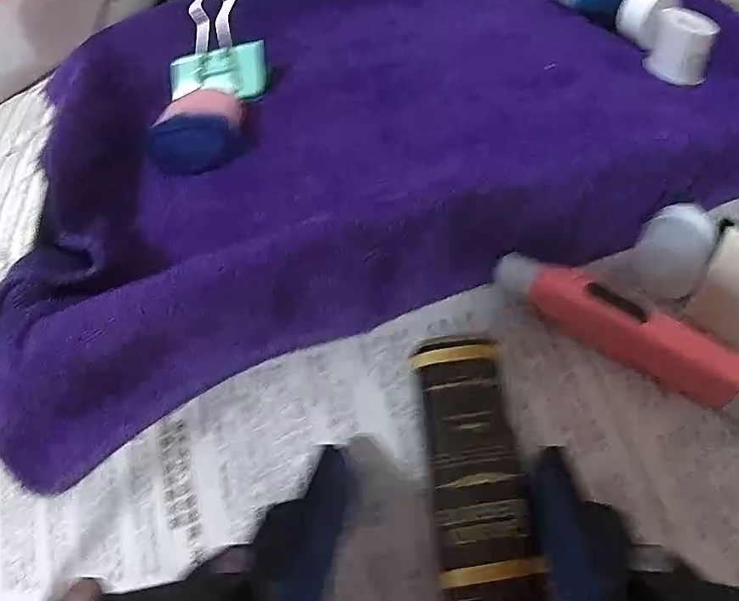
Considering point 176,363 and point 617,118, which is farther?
point 617,118

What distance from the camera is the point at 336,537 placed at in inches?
3.94

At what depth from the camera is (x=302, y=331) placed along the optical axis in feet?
0.462

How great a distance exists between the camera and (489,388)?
12.4 centimetres

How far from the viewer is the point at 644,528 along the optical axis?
0.347ft

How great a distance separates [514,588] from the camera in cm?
9.3

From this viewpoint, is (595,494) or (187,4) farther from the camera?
(187,4)

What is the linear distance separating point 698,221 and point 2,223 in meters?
0.287

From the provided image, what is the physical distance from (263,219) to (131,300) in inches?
2.55

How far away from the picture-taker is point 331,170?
18.4 centimetres

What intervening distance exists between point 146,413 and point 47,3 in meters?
0.285

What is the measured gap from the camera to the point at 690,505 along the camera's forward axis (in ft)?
0.350

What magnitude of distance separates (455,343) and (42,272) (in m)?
0.118

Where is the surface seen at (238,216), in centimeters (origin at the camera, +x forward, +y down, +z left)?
(17.6, -2.9, 4.5)

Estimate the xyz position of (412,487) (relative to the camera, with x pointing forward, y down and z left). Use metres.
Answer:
(0.122, 0.045, -0.010)

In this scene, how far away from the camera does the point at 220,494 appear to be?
0.126 meters

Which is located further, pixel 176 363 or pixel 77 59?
pixel 77 59
